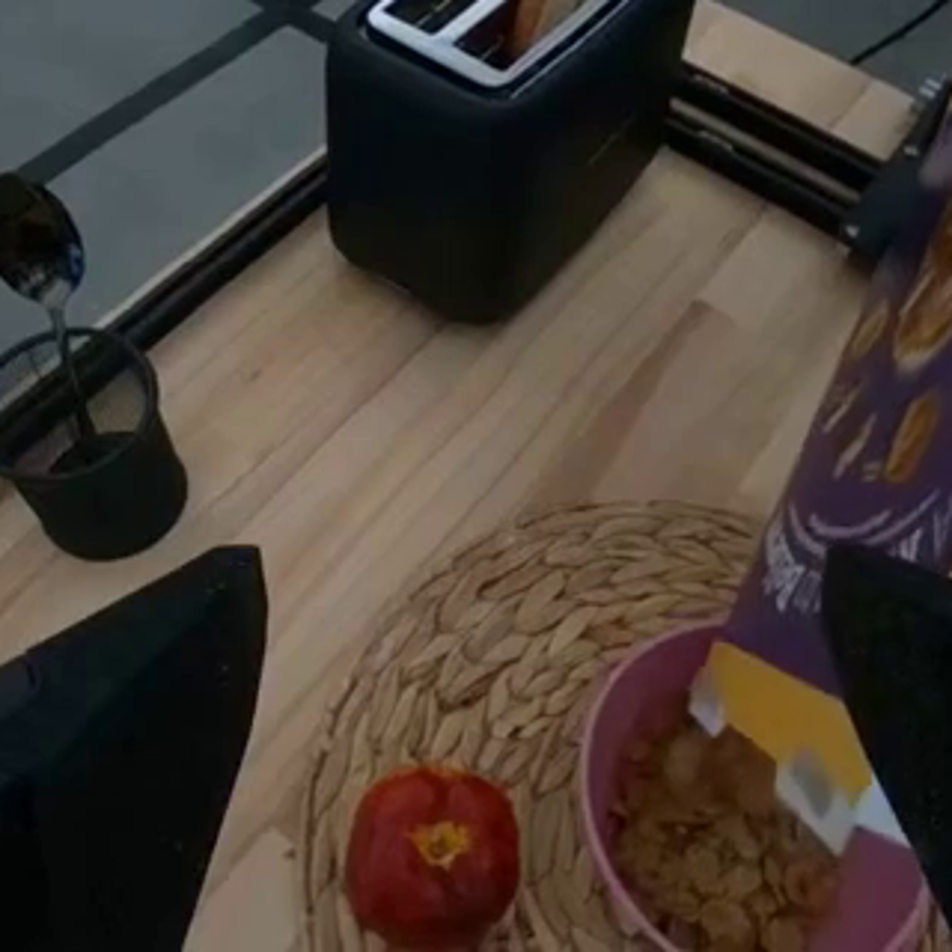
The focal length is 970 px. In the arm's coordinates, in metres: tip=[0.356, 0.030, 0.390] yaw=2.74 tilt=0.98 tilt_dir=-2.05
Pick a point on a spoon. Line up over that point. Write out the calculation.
Spoon: pixel (40, 245)
Spot straight below the gripper: below the picture
Offset right in the picture ~ -0.190 m
Offset up in the picture ~ 0.286 m
Picture right, in the arm's axes = (cos(yaw), sin(yaw)) = (cos(2.74), sin(2.74)) = (-0.920, 0.391)
Picture up, in the arm's axes = (-sin(yaw), cos(yaw)) = (-0.391, -0.920)
Move = offset right * picture right + offset up * picture up = -0.190 * (-0.920, 0.391) + 0.286 * (-0.391, -0.920) = (0.063, -0.337) m
Target = tip + move = (0.356, 0.030) + (0.063, -0.337) = (0.419, -0.307) m
Length of the move = sqrt(0.063**2 + (-0.337)**2) = 0.343 m
Lined up before moving (within 0.02 m)? 0.343 >= 0.02, so no
